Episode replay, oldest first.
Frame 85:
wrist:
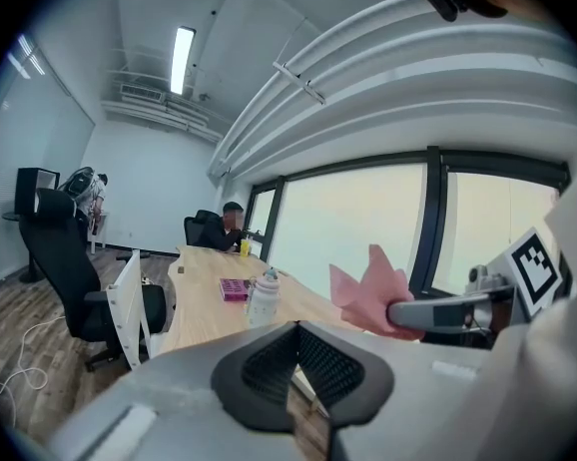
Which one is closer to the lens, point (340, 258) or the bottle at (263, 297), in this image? The bottle at (263, 297).
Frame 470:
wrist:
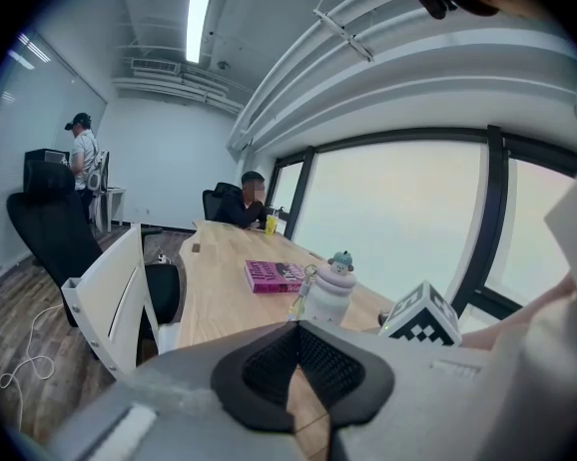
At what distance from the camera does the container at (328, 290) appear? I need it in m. 0.21 meters.
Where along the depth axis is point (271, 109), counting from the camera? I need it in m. 1.41 meters.
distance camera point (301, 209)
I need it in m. 1.75 meters.
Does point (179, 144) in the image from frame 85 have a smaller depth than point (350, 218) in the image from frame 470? No.
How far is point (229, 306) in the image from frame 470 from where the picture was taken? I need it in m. 0.31 meters.
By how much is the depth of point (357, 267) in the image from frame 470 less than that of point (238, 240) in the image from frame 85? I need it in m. 0.50 meters.
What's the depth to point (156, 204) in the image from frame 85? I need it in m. 2.51 meters.
